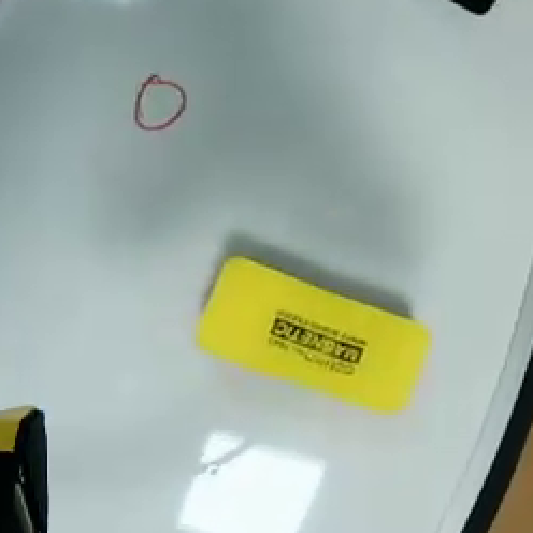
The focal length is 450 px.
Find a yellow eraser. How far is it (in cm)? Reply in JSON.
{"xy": [269, 321], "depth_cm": 20.9}
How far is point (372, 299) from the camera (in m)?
0.24
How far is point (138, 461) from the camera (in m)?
0.21
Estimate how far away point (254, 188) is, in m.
0.25
